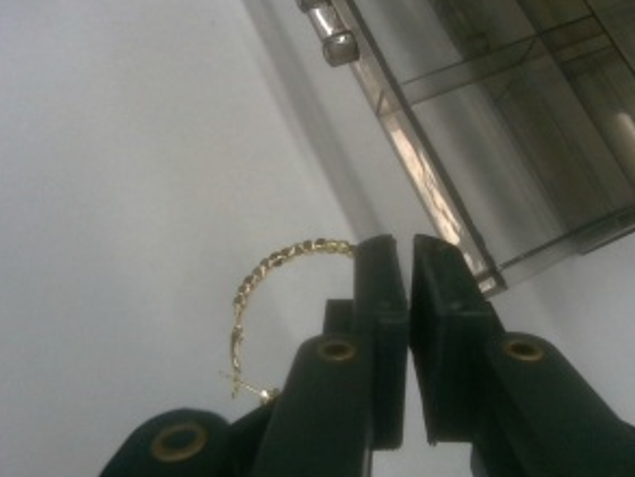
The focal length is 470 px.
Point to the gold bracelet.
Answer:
[271, 278]

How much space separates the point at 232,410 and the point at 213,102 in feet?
0.422

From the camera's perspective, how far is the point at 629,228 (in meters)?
0.172

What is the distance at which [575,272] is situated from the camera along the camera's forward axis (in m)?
0.201

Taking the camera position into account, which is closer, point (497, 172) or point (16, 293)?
point (16, 293)

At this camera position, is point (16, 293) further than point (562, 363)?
Yes

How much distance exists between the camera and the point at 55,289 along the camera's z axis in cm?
18.2

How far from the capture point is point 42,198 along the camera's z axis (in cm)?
19.2

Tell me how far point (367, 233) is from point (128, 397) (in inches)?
4.33

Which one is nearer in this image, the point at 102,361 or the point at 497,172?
the point at 102,361

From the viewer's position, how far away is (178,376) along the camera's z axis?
0.177 metres

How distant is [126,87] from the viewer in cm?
20.9

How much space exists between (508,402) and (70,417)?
162 mm

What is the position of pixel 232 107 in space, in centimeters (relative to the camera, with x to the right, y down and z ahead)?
(-3.7, -5.8, 21.1)

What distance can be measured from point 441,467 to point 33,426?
5.75 inches

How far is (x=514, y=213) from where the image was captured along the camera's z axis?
20.8cm

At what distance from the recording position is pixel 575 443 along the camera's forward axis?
0.167 ft

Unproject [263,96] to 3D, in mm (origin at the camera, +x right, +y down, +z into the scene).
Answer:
(-24, -64, 215)
